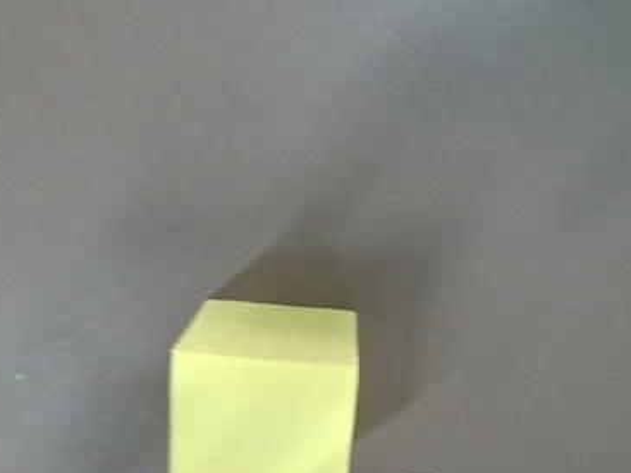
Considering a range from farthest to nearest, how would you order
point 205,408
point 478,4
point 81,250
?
1. point 81,250
2. point 478,4
3. point 205,408

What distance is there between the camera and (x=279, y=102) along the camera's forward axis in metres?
0.252

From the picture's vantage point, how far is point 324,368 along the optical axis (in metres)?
0.211

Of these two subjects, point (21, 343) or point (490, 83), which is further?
point (21, 343)

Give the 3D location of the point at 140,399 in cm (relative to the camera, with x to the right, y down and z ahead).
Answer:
(-7.5, 7.0, 27.9)

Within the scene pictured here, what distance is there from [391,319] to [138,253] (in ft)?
0.344

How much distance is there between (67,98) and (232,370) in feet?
0.417

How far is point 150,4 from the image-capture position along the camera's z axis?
0.246 meters

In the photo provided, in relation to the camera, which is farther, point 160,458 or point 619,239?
point 160,458

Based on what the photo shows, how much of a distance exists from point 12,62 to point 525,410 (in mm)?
246

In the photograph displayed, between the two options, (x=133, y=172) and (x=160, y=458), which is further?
(x=160, y=458)

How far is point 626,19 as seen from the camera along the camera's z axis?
0.243m

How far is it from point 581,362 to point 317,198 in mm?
122

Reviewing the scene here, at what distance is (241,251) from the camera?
0.264 metres

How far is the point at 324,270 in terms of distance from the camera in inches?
10.43

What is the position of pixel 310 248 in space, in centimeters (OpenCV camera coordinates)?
(-0.3, 0.5, 26.3)

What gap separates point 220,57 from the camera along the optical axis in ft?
0.818

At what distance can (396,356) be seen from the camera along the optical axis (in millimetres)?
271

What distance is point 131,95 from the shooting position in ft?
0.831

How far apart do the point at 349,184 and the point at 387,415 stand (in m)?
0.097

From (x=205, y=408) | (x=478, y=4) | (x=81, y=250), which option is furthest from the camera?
(x=81, y=250)

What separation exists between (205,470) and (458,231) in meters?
0.128

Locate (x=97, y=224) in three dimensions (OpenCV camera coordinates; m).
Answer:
(-0.089, -0.005, 0.264)
